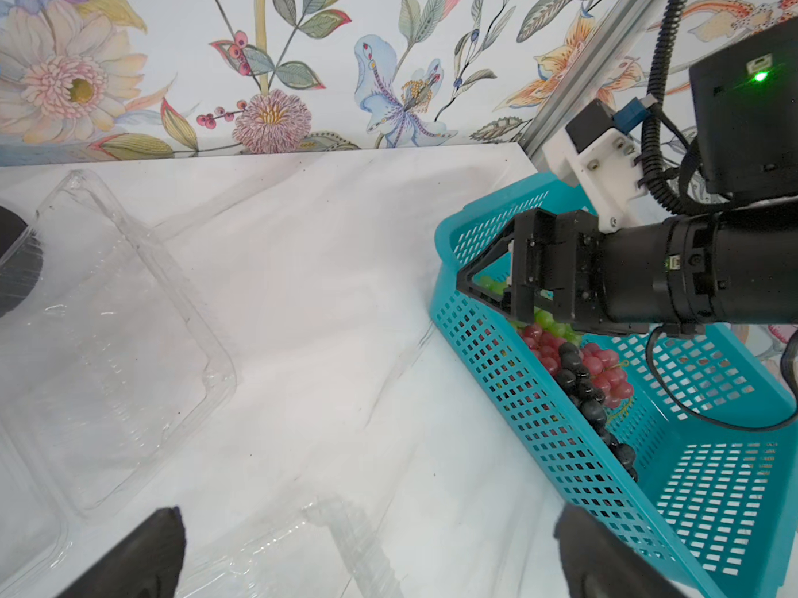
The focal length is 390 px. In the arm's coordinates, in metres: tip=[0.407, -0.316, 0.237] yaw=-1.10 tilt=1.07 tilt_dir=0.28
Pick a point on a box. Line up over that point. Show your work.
Box: pixel (280, 585)
Going straight down, the gripper lands at: (269, 562)
Offset right in the picture ≈ 0.009 m
Offset up in the picture ≈ -0.013 m
Picture right, in the arm's axes = (cos(yaw), sin(yaw)) = (cos(-1.10), sin(-1.10)) = (0.454, -0.891)
Picture up, in the arm's axes = (-sin(yaw), cos(yaw)) = (0.891, 0.454)
Move = offset right × picture right + offset up × picture up = 0.009 × (0.454, -0.891) + (-0.013) × (0.891, 0.454) = (-0.007, -0.014) m
New position = tip + move = (0.407, -0.316) + (-0.007, -0.014) = (0.400, -0.330) m
Distance to move = √((-0.007)² + (-0.014)²) = 0.016 m
Lined up already (within 0.02 m)? 0.016 < 0.02, so yes
